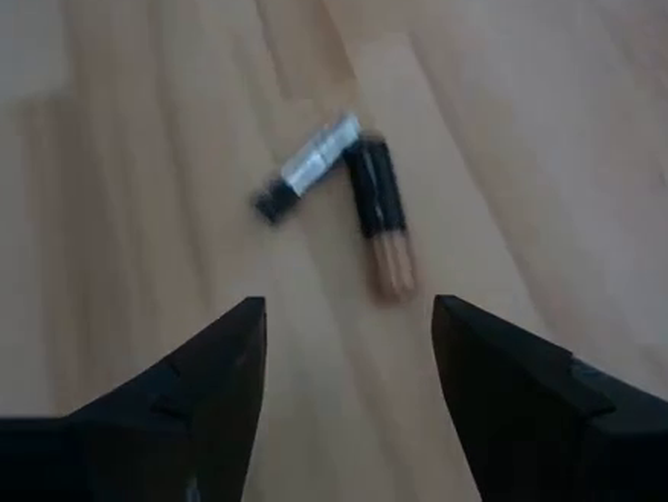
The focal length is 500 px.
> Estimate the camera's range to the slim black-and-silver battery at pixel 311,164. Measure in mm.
155
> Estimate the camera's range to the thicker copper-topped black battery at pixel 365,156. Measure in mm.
155
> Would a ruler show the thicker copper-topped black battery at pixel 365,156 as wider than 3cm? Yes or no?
no
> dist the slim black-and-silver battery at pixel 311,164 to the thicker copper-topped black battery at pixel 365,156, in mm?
17
